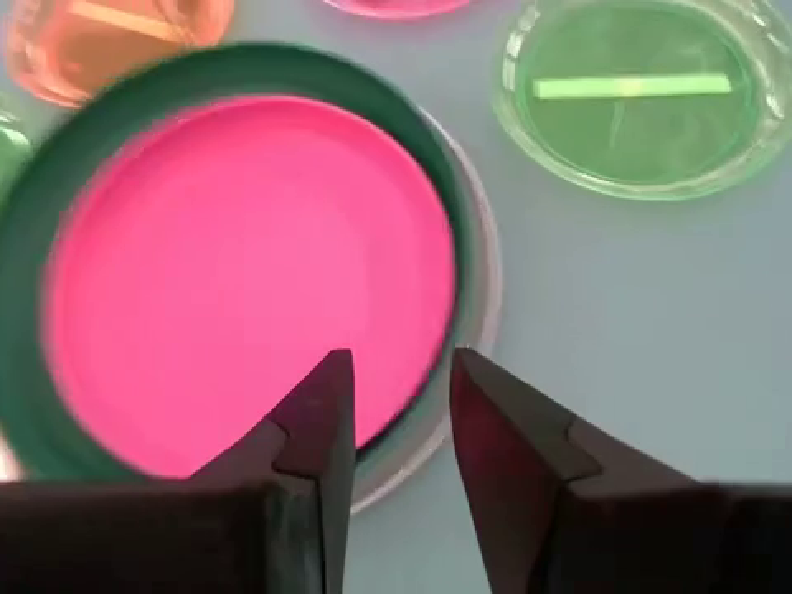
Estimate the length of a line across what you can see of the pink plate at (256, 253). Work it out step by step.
True size ≈ 20.7 cm
Edges: (44, 316), (452, 244)
Apparent size = √((452 − 44)² + (316 − 244)²) = 414 px
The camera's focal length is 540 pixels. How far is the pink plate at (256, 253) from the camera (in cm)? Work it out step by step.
Distance from the camera = focal length × true size / apparent size = 540 × 20.7 / 414 = 27.0 cm
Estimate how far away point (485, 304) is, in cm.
26.2
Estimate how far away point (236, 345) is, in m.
0.255
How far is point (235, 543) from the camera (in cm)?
3.6
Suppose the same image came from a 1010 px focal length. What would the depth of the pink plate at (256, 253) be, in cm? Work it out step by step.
Distance from the camera = focal length × true size / apparent size = 1010 × 20.7 / 414 = 50.5 cm
